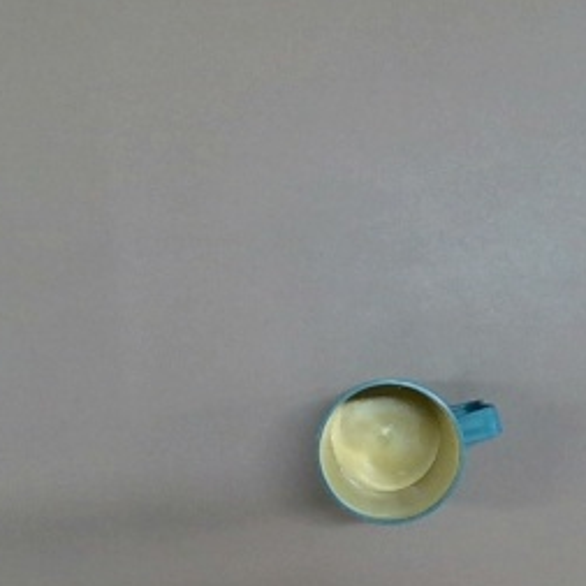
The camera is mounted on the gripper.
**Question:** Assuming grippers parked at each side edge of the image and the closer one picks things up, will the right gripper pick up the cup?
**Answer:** Yes.

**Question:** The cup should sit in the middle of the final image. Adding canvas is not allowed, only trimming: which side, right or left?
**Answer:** Left.

